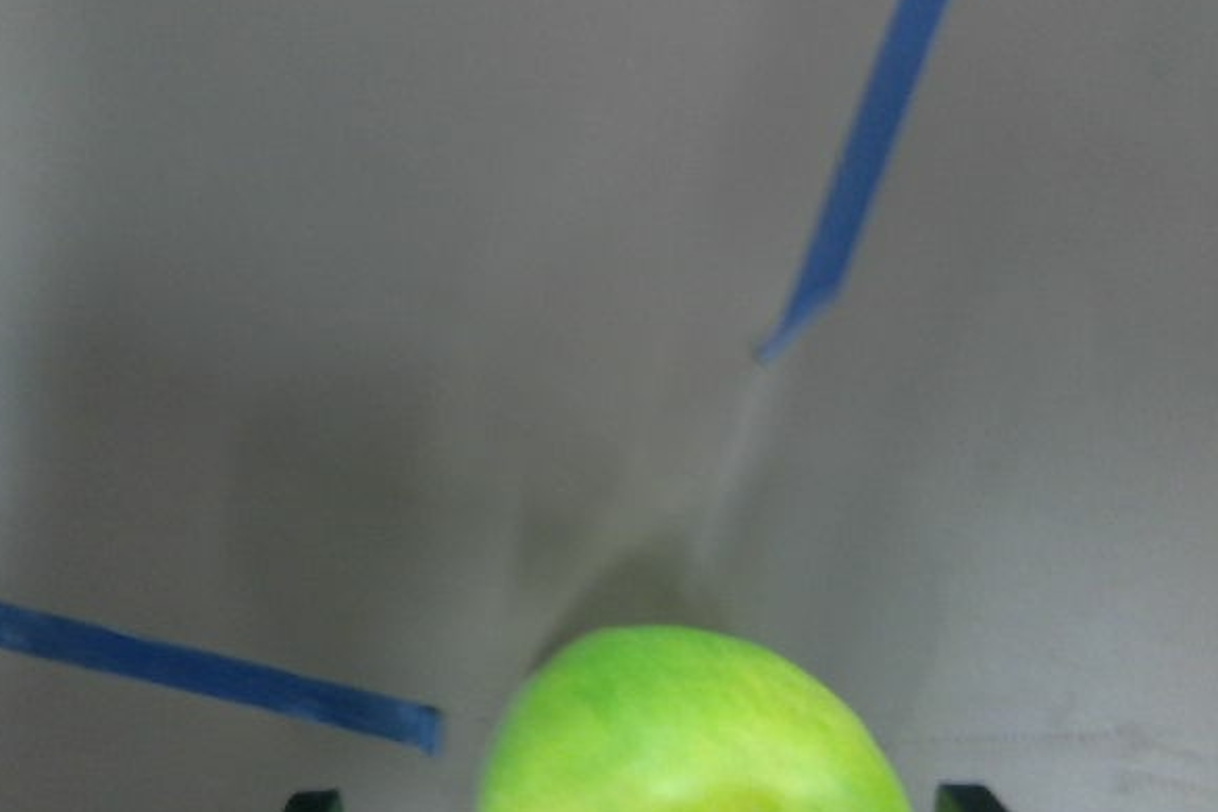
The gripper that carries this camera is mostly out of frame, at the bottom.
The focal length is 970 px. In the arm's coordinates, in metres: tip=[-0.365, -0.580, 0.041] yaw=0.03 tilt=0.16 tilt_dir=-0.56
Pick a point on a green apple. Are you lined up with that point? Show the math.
Green apple: pixel (696, 794)
Spot straight below the gripper: (632, 808)
Error right in the image ≈ 0.010 m
Error up in the image ≈ 0.004 m
Image right, in the arm's axes = (cos(yaw), sin(yaw)) = (cos(0.03), sin(0.03)) = (1.000, 0.030)
Image up, in the arm's axes = (-sin(yaw), cos(yaw)) = (-0.030, 1.000)
Move = error right × image right + error up × image up = 0.010 × (1.000, 0.030) + 0.004 × (-0.030, 1.000) = (0.010, 0.004) m
Target = tip + move = (-0.365, -0.580) + (0.010, 0.004) = (-0.355, -0.576) m
Distance to move = √(0.010² + 0.004²) = 0.011 m
Lined up (within 0.02 m)? 0.011 < 0.02, so yes
